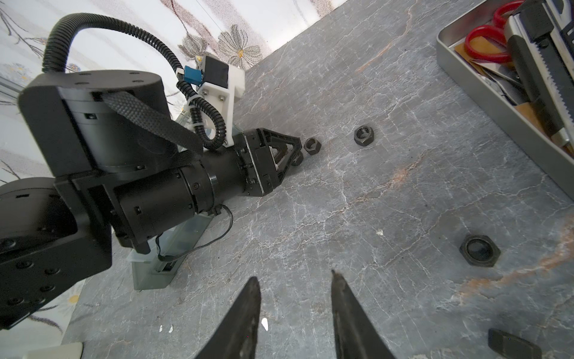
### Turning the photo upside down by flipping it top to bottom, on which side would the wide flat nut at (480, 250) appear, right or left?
Right.

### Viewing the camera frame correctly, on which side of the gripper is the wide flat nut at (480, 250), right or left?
Right.

